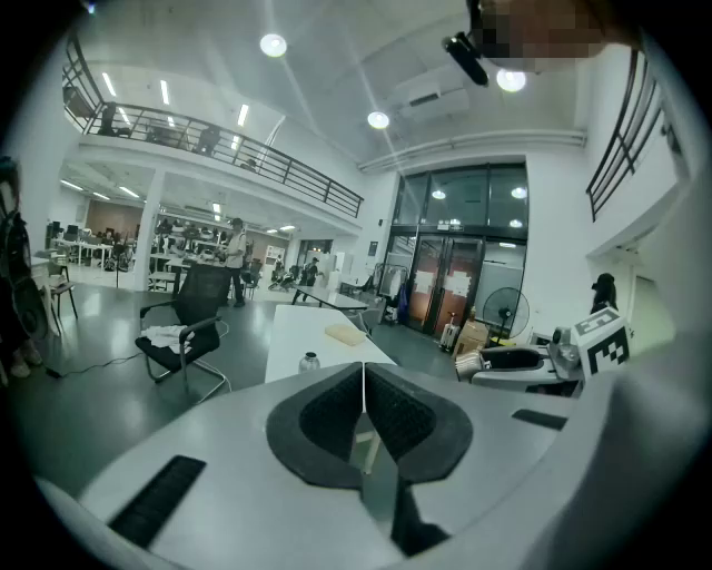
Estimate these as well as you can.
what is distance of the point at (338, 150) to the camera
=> The camera is 4.16 m from the point at (338, 150).
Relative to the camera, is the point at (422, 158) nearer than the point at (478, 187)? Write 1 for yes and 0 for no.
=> 0
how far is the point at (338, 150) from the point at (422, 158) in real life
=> Close to 2.40 m.
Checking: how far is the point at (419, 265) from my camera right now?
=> Looks like 4.09 m.
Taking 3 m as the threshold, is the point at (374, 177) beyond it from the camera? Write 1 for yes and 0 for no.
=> 1
